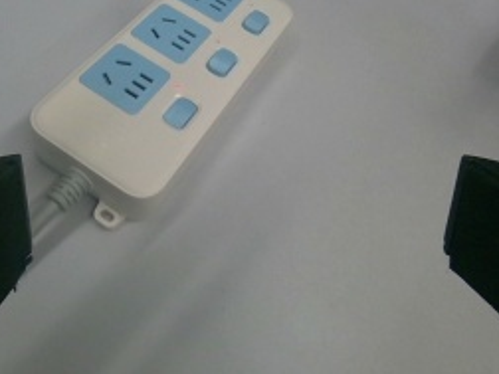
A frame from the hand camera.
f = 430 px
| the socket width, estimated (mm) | 33 |
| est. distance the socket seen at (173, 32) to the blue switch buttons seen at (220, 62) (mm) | 32 |
